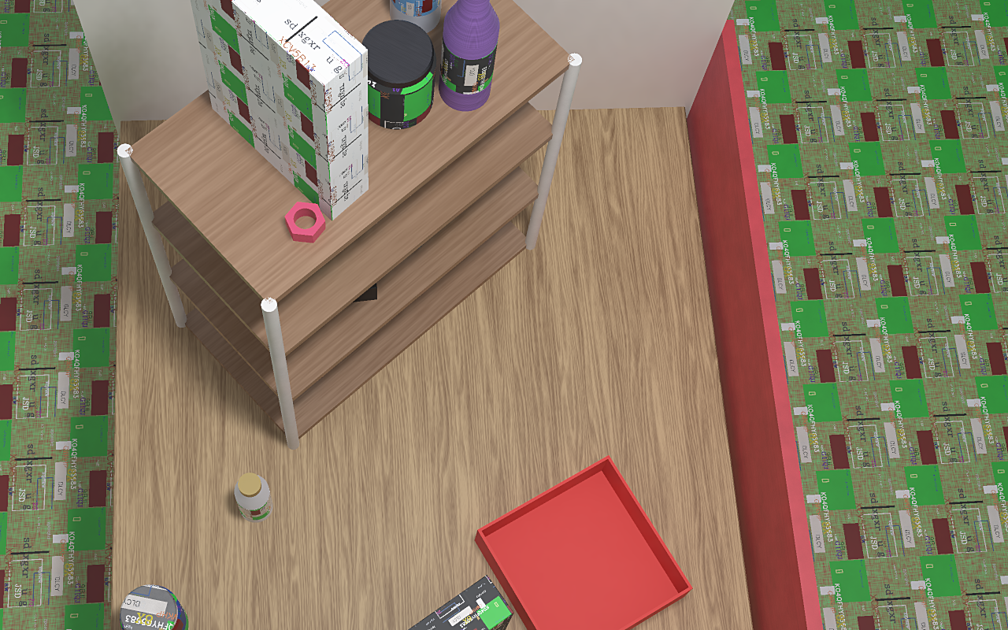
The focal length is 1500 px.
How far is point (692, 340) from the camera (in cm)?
223.5
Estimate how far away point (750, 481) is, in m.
2.109
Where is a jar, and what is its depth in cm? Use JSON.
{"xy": [399, 74], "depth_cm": 161.9}
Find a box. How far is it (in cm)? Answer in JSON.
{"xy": [291, 91], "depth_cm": 146.4}
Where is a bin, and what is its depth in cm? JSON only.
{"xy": [583, 556], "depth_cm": 210.1}
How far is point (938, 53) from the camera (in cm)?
320.3
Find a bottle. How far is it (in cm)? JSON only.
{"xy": [253, 498], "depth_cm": 199.0}
